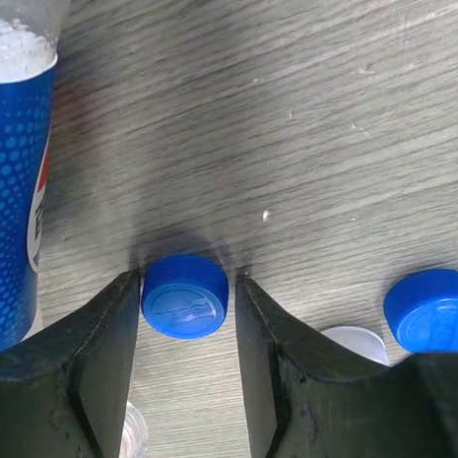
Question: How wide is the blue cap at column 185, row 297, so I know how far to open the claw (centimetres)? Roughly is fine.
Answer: 3 centimetres or so.

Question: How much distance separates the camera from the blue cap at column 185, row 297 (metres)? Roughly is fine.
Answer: The blue cap at column 185, row 297 sits about 0.14 metres away.

